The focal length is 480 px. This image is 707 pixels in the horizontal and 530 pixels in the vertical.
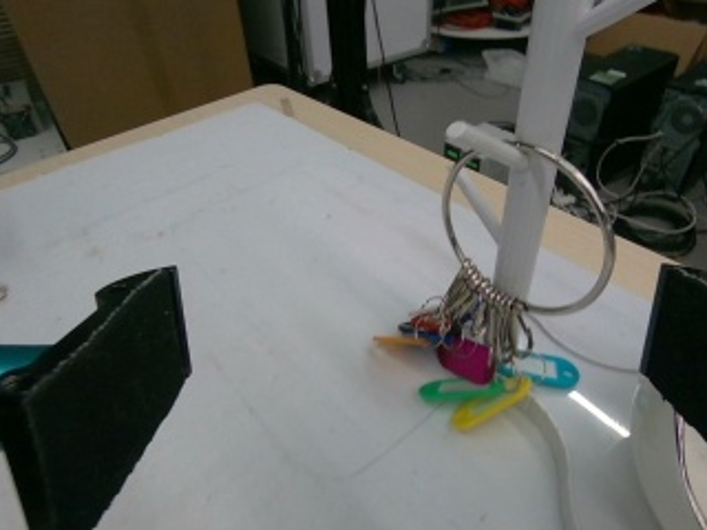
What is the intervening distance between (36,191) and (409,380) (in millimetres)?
426

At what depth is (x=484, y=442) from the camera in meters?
0.249

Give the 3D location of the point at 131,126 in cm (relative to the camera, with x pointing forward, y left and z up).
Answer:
(171.4, 79.1, 49.2)

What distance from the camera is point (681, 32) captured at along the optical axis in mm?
1451

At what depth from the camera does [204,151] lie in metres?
0.522

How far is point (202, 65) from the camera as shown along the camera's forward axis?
5.544 feet

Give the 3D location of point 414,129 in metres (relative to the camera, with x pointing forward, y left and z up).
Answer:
(1.923, -0.244, 0.546)

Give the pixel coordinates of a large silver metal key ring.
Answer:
[529,228]

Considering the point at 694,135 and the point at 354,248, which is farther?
the point at 694,135

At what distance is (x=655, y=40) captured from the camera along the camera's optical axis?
4.981ft

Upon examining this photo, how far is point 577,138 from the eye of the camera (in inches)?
56.41

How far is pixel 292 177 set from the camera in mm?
463

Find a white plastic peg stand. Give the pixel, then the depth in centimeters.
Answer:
(544, 100), 18.2 centimeters

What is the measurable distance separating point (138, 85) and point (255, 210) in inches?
58.60

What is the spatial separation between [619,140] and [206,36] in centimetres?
138.5

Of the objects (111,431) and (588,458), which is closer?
(111,431)

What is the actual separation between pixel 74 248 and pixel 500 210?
13.83 inches

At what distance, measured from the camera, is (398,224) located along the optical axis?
1.285ft

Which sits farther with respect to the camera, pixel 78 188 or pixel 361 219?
pixel 78 188
